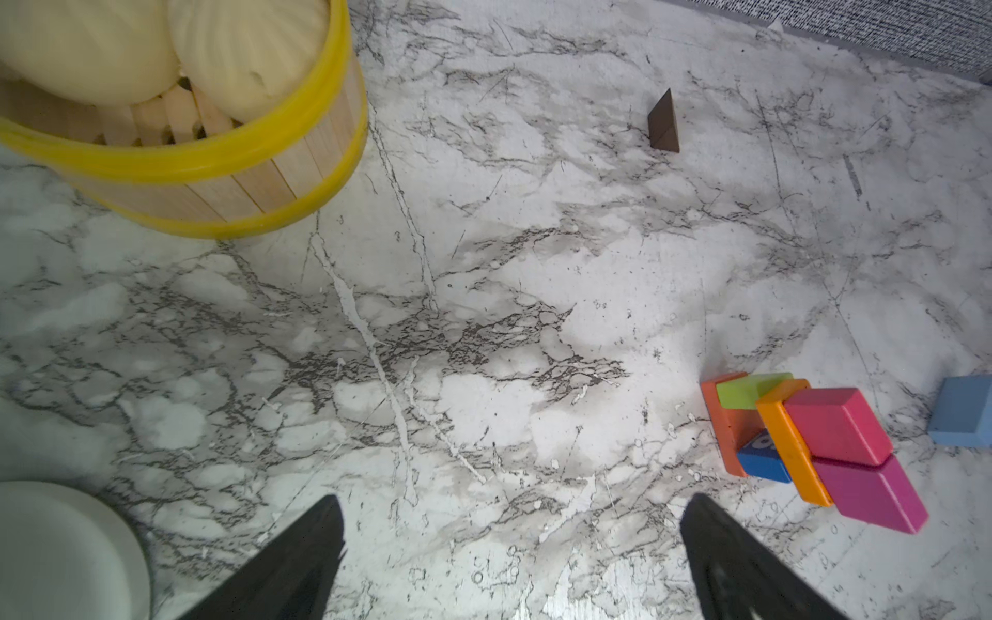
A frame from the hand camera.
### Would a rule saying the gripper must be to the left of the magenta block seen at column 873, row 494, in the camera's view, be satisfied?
yes

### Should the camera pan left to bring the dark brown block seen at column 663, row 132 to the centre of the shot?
no

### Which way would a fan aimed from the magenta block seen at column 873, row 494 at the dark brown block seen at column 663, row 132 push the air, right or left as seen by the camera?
left

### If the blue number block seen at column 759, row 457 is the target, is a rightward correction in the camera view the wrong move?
no

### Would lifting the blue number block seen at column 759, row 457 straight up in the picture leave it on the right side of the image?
yes

